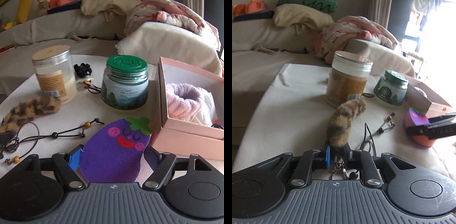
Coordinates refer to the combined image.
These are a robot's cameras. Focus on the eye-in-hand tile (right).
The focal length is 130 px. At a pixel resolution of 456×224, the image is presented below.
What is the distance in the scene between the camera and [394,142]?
0.222m

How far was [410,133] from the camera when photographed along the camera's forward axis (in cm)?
23.3

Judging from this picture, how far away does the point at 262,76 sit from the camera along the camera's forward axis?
17.42 inches

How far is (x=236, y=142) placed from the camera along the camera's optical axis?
0.498 m

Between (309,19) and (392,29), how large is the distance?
68.7cm

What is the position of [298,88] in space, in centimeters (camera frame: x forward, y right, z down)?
(29.0, -10.9, -5.7)

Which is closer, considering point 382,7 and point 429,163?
point 429,163

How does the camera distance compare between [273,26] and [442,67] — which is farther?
[442,67]

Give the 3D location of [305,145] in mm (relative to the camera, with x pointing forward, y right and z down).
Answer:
(169, -52, 47)

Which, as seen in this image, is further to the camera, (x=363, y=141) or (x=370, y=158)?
(x=363, y=141)

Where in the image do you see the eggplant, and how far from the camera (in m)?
(418, 119), 0.251 m

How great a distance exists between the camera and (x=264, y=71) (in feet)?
1.559

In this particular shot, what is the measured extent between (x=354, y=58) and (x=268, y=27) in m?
0.921

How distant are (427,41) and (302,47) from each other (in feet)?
8.462

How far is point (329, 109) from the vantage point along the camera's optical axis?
0.829 feet

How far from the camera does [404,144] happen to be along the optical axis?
0.223 m

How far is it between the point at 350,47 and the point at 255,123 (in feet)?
1.895

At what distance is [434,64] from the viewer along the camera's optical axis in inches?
77.14
